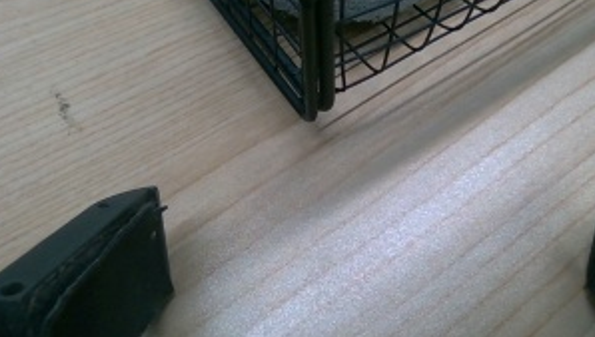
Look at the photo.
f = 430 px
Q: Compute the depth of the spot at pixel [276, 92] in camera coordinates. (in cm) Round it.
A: 12 cm
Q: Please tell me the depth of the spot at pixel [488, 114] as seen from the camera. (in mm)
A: 114 mm
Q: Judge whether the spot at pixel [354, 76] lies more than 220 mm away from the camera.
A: No
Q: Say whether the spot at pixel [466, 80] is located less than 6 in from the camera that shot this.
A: Yes
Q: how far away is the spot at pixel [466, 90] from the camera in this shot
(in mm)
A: 118 mm
